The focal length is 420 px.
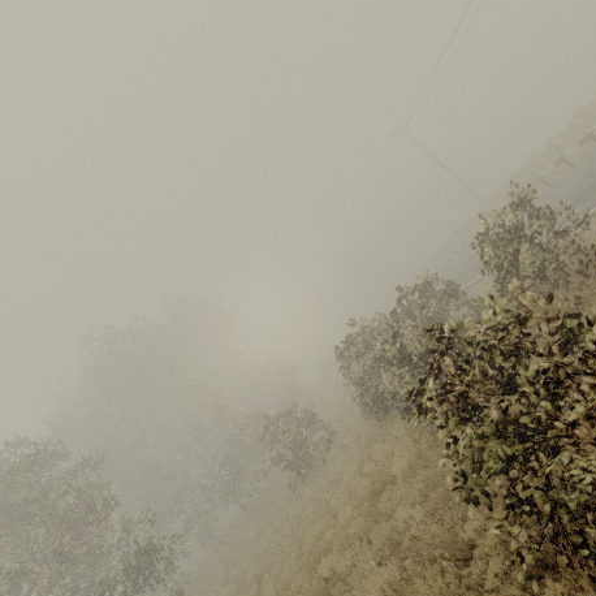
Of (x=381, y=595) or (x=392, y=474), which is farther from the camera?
(x=392, y=474)

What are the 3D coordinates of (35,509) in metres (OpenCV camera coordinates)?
(-7.93, 6.38, 12.96)

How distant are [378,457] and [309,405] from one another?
25.8 m

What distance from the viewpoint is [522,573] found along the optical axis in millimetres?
5154

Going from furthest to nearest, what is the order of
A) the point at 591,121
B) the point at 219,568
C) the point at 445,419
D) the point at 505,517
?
the point at 219,568
the point at 591,121
the point at 445,419
the point at 505,517

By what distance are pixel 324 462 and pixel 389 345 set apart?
35.6 ft

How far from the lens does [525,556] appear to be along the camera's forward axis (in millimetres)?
5014

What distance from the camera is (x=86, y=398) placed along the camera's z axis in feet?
99.0

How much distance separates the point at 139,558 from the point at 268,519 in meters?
8.80

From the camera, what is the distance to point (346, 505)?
1302 cm

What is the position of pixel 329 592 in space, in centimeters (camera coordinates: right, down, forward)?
(71, 643, 937)

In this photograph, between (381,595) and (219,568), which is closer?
(381,595)

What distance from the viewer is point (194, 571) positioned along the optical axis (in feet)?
104

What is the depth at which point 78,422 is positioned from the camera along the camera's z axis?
96.3 ft

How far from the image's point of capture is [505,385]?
5491 millimetres

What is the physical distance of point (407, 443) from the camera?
12409mm

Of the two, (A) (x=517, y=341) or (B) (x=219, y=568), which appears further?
(B) (x=219, y=568)

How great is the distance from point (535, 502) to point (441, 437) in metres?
1.28

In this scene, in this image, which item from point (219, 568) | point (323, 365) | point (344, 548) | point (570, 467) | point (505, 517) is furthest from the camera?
point (323, 365)

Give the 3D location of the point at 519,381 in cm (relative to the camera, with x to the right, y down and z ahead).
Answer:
(261, 98, 491)

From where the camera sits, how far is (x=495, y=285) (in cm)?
1074

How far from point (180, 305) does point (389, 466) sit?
3079 cm

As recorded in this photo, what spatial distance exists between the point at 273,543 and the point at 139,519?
5.05 m
